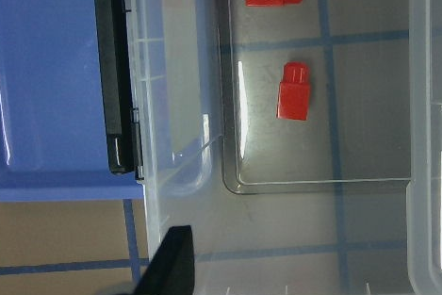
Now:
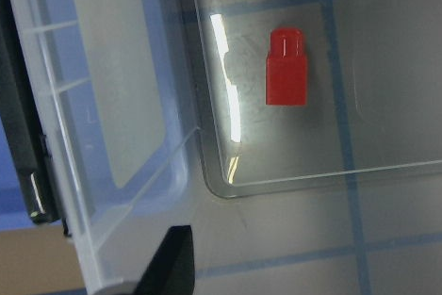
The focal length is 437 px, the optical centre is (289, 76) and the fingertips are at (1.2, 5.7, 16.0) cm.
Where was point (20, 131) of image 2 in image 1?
[113, 108]
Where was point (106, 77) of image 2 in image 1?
[174, 78]
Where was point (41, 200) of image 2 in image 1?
[120, 157]
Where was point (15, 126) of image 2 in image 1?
[110, 105]
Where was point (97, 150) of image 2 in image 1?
[164, 124]
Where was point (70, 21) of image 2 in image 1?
[159, 38]
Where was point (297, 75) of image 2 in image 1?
[302, 98]
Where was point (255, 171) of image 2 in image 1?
[263, 173]
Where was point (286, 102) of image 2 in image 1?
[292, 118]
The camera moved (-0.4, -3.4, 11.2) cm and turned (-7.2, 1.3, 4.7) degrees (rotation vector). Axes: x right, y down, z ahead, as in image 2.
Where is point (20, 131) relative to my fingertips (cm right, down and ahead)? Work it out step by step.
Match in image 1: (113, 108)
Lens distortion: small
Without the rotation = (113, 108) rotated by (7.2, -1.3, -4.7) degrees = (103, 68)
Disparity in x = 103 - 20 = 83 px
Pixels from centre = 103 - 289 = -186 px
Depth = (focal length × move right - pixels from centre × move ahead) / disparity = (437 × (-0.4) - (-186) × 11.2) / 83 = (-174.8 - (-2083.2)) / 83 = 1908.4 / 83 = 23.0 cm
Right of the camera = (x - centre x) × depth / focal length = (20 - 289) × 23.0 / 437 = -14.2 cm
Down from the camera = (y - centre y) × depth / focal length = (131 - 76) × 23.0 / 437 = 2.9 cm
From the fingertips = (right, down, depth) - fingertips = (-14.2, 2.9, 23.0) - (1.2, 5.7, 16.0) = (-15.4, -2.8, 7.0) cm
Would the fingertips close on that exact spot? no
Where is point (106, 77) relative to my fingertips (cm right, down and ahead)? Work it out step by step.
Match in image 1: (174, 78)
Lens distortion: small
Without the rotation = (174, 78) rotated by (7.2, -1.3, -4.7) degrees = (161, 33)
Disparity in x = 161 - 106 = 55 px
Pixels from centre = 161 - 289 = -128 px
Depth = (focal length × move right - pixels from centre × move ahead) / disparity = (437 × (-0.4) - (-128) × 11.2) / 55 = (-174.8 - (-1433.6)) / 55 = 1258.8 / 55 = 22.9 cm
Right of the camera = (x - centre x) × depth / focal length = (106 - 289) × 22.9 / 437 = -9.6 cm
Down from the camera = (y - centre y) × depth / focal length = (77 - 76) × 22.9 / 437 = 0.1 cm
From the fingertips = (right, down, depth) - fingertips = (-9.6, 0.1, 22.9) - (1.2, 5.7, 16.0) = (-10.8, -5.6, 6.9) cm
Would the fingertips close on that exact spot? no
